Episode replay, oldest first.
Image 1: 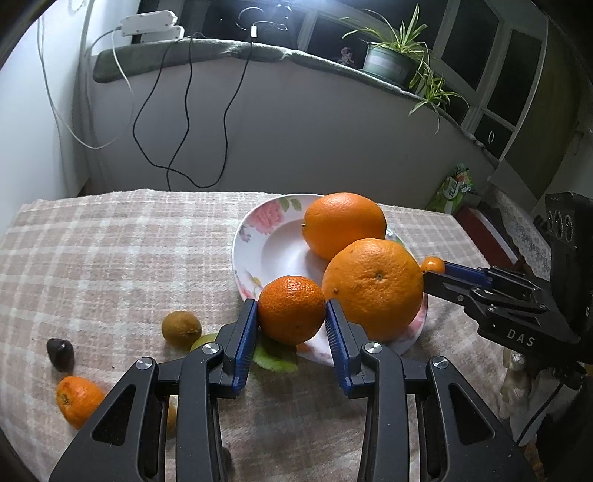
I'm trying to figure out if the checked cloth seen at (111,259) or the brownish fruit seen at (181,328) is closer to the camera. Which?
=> the brownish fruit
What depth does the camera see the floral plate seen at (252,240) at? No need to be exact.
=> 7 inches
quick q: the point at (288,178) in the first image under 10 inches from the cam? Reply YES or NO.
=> NO
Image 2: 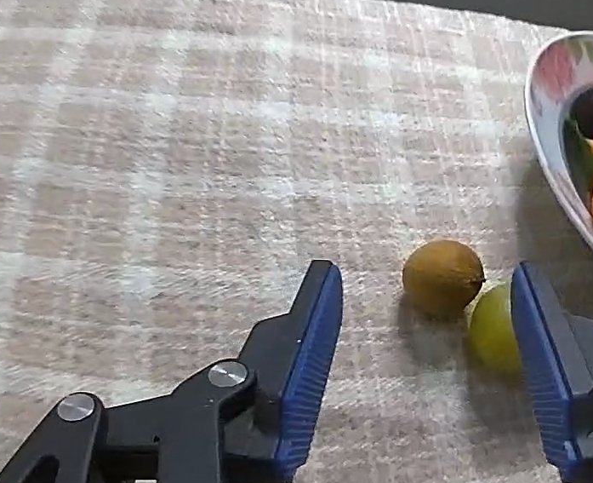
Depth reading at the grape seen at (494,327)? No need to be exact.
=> 6 inches
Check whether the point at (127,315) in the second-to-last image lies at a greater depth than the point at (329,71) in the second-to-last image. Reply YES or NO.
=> NO
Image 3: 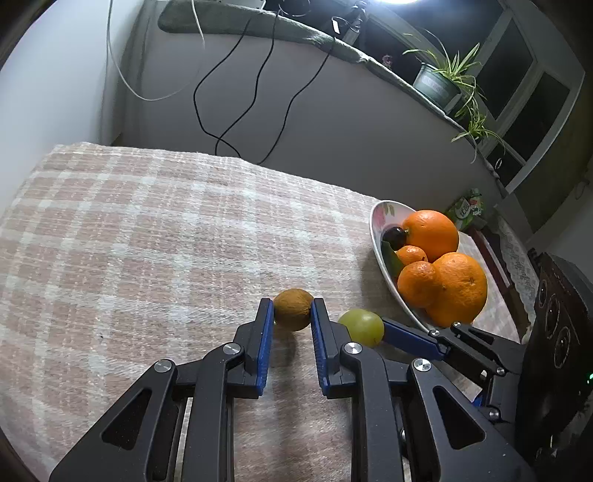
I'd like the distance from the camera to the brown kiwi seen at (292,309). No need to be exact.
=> 5 inches
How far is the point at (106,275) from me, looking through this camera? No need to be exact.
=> 4 inches
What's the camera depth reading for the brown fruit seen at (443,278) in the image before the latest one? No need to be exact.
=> 6 inches
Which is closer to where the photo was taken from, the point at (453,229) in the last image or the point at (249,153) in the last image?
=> the point at (453,229) in the last image
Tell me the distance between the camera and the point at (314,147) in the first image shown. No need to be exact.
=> 21 inches
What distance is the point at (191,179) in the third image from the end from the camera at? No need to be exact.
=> 20 inches
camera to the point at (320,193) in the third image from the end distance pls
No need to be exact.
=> 26 inches
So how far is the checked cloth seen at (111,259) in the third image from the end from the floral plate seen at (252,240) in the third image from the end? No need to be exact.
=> 5 inches
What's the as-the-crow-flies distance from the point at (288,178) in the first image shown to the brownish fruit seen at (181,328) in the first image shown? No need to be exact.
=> 21 inches
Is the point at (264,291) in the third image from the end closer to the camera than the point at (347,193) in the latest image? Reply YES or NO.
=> YES
